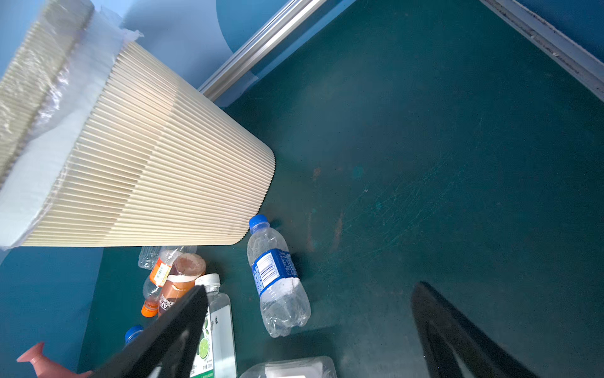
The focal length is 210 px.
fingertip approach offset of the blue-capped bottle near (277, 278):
12.3 centimetres
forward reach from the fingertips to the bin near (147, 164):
14.7 centimetres
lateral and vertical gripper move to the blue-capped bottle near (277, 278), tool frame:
2.9 centimetres to the left, then 14.4 centimetres down
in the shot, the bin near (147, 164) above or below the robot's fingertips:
above
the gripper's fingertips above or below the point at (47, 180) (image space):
below
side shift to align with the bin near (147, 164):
16.4 centimetres to the left
